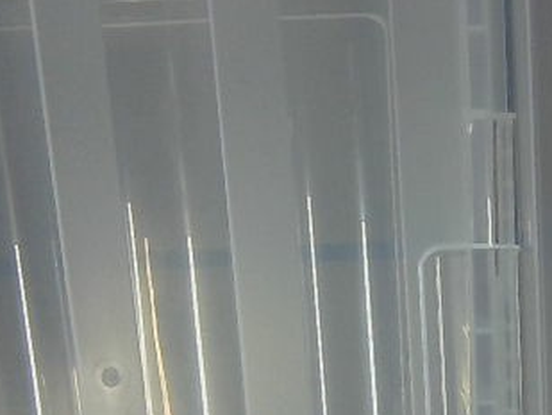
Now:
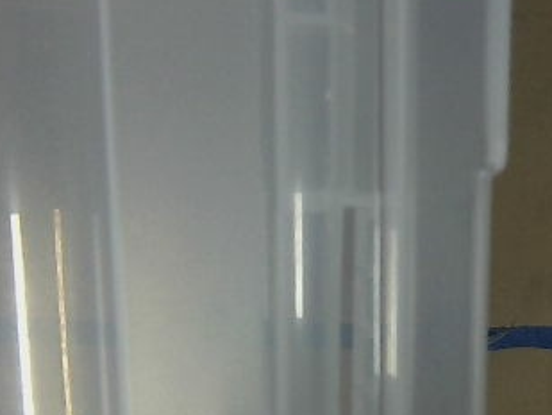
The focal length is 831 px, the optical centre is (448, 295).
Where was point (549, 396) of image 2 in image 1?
out of view
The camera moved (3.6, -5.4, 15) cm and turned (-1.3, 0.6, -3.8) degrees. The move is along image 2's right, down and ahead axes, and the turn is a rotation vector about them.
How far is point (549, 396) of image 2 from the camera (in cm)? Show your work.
In image 1: out of view, so can't triangulate
Estimated depth ≈ 32.7 cm
